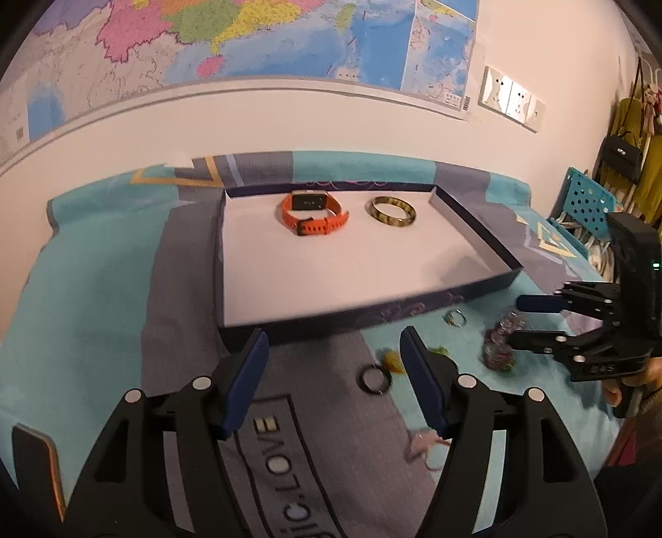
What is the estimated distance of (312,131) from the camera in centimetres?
32.9

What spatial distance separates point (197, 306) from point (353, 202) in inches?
8.73

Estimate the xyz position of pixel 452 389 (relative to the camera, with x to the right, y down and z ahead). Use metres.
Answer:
(0.040, 0.041, 0.071)

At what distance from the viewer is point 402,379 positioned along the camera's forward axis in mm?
159

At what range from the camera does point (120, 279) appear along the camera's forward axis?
0.182 metres

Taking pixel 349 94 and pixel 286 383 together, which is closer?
pixel 286 383

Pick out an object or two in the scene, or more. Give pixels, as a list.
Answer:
- phone (39, 467)
- green charms (394, 355)

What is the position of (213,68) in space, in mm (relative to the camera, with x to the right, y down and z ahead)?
(-153, -254, 223)

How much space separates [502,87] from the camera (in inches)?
12.85

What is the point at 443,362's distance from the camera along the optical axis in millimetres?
86

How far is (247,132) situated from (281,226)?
0.161m

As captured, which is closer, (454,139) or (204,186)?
(204,186)

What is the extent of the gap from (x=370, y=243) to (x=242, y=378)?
207 millimetres

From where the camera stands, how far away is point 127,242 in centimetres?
22.4

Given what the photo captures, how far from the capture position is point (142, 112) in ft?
0.727

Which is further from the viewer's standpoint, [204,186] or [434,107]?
[434,107]

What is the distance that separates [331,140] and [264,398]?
343mm

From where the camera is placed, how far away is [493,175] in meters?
0.466
